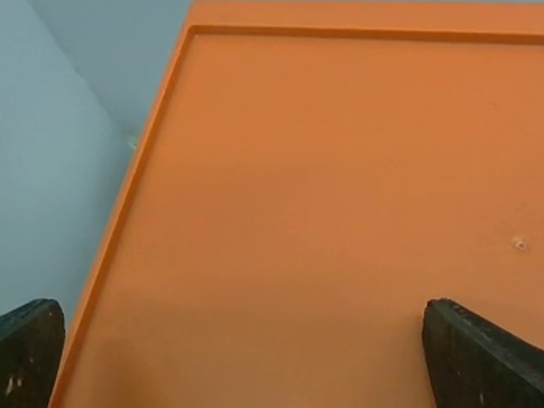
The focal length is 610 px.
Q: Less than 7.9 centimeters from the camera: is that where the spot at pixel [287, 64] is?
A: no
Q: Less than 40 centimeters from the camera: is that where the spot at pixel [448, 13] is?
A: yes
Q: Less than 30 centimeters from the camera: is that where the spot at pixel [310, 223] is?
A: yes
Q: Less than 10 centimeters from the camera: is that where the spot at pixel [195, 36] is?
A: no
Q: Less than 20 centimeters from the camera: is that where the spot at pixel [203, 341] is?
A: yes
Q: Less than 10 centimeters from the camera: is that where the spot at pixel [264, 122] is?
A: no
